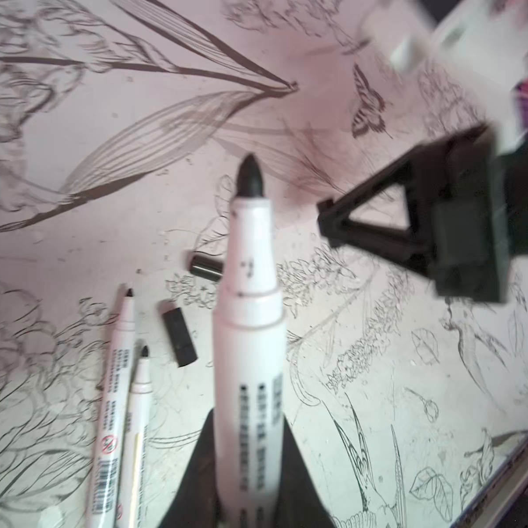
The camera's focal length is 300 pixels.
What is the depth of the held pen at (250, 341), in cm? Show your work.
Actual size ≈ 1.5 cm
Endpoints: (212, 341), (286, 341)
Apparent size = 286 − 212 = 74 px
Distance = focal length × actual size ÷ apparent size = 300 × 1.5 ÷ 74 = 6.1 cm
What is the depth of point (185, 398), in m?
0.197
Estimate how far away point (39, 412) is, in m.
0.163
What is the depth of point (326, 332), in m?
0.259
